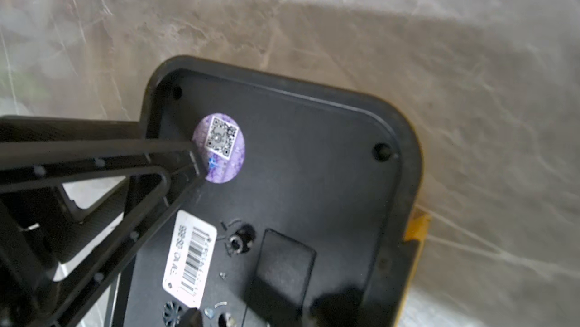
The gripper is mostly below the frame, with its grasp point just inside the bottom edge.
Estimate the gripper-frame move that brings the fingertips to the round purple sticker at (220,142). Answer in cm. Answer in JSON. Positive means left and down and forward. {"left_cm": 1, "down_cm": -4, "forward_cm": 4}
Tell me whether the paper barcode label at (193,244) is left or right of the end effector. Answer in JSON. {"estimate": "left"}
Depth reading at the paper barcode label at (193,244) in cm? Answer in JSON. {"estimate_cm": 12}
